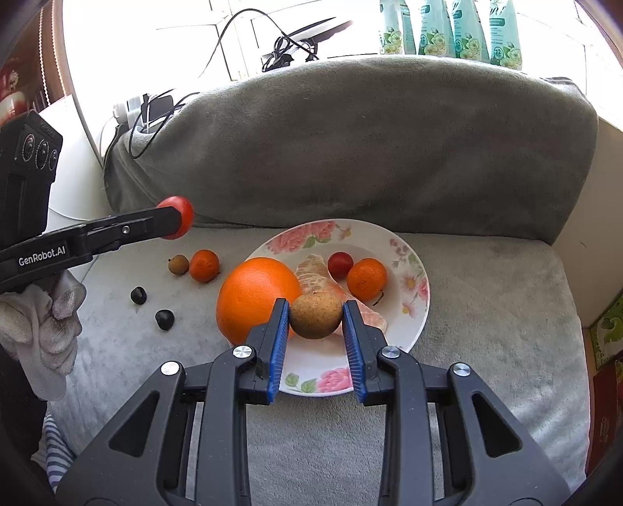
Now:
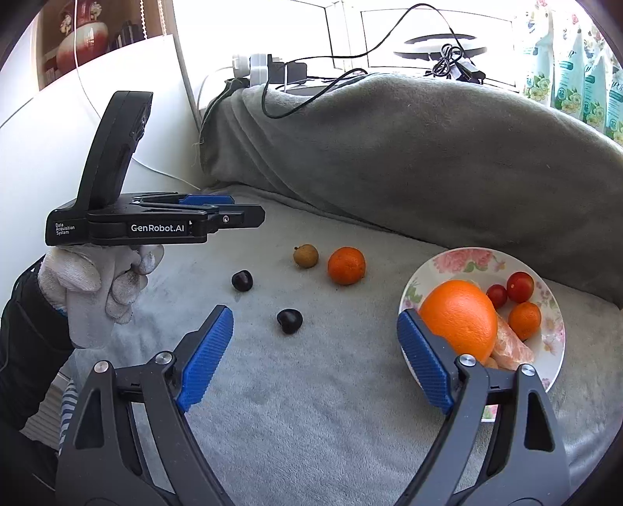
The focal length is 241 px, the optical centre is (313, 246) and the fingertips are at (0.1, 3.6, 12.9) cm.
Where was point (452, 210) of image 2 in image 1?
[289, 192]
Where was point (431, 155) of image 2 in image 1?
[245, 150]
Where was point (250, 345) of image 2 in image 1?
[144, 344]
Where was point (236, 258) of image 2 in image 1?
[137, 279]
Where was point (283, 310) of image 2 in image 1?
[158, 311]
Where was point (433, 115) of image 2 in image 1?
[236, 116]
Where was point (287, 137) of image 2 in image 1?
[154, 169]
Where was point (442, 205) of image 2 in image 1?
[278, 191]
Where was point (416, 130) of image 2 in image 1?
[224, 134]
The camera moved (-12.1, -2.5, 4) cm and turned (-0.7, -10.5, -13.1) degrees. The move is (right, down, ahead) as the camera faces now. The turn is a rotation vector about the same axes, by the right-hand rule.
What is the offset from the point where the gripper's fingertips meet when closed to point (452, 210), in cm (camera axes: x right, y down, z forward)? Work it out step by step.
In image 1: (289, 192)
Lens distortion: too large to triangulate
Depth by eye ≈ 23.7 cm
Right of the camera ≈ 15.8 cm
Down from the camera ≈ -4.0 cm
Offset = (right, down, depth) - fingertips = (15.8, -4.0, 23.7) - (0.1, 3.6, 12.9) = (15.7, -7.6, 10.8) cm
Between the fingers? no
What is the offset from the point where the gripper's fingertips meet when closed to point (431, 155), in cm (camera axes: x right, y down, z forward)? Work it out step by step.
In image 1: (245, 150)
Lens distortion: too large to triangulate
Depth by eye ≈ 20.5 cm
Right of the camera ≈ 11.7 cm
Down from the camera ≈ -9.0 cm
Offset = (right, down, depth) - fingertips = (11.7, -9.0, 20.5) - (0.1, 3.6, 12.9) = (11.6, -12.6, 7.6) cm
Between the fingers? no
